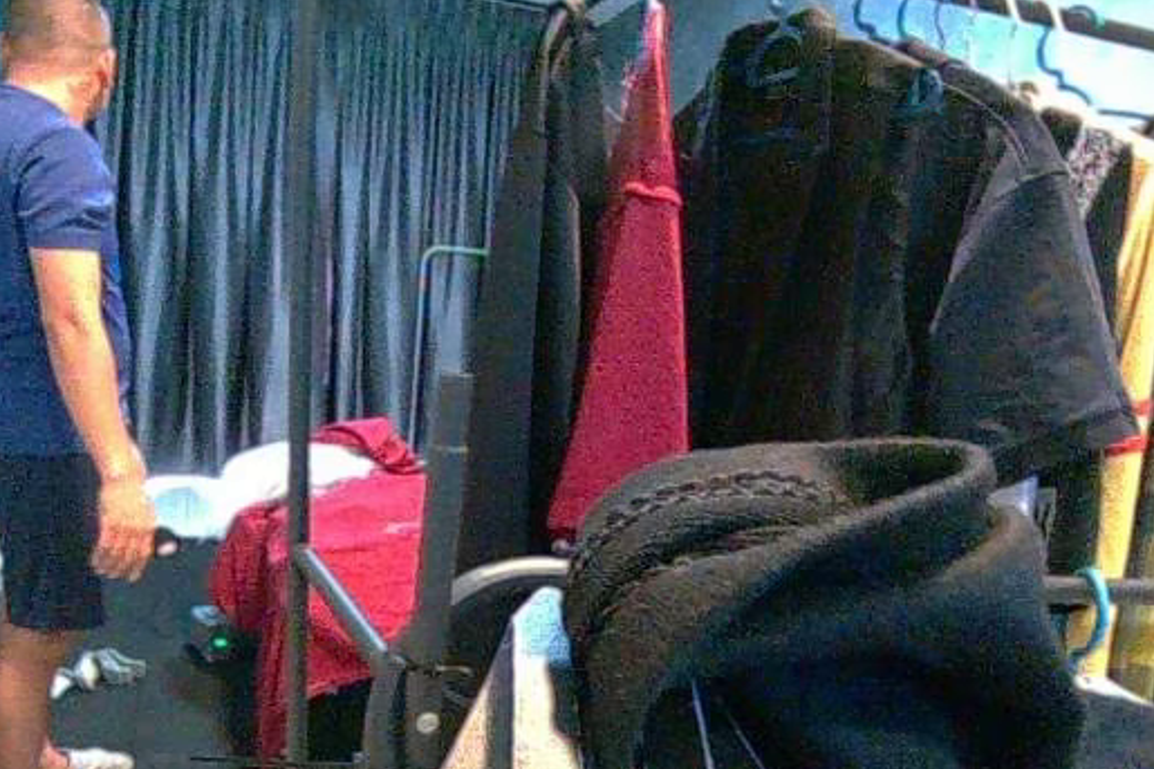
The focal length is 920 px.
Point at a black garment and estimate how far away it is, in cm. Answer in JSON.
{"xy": [541, 229], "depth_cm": 61.2}
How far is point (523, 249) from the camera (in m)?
0.610
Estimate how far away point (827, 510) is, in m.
0.094
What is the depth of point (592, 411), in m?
0.615
